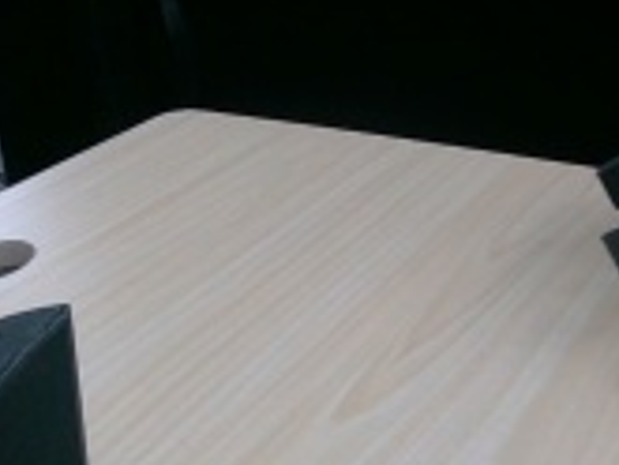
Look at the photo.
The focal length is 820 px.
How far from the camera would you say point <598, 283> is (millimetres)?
395 mm

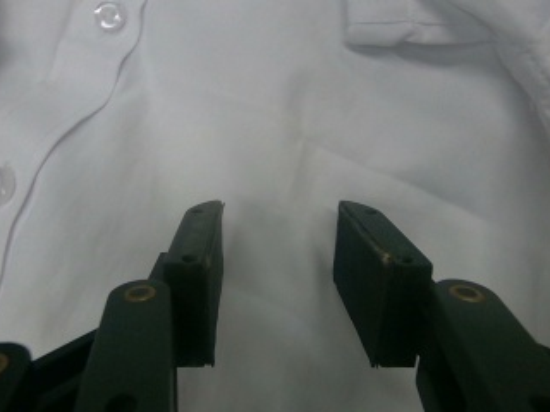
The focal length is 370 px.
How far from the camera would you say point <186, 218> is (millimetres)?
90 mm

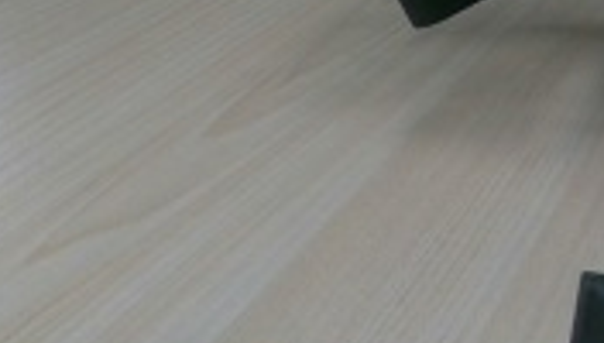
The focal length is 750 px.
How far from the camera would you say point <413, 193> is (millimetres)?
235 mm

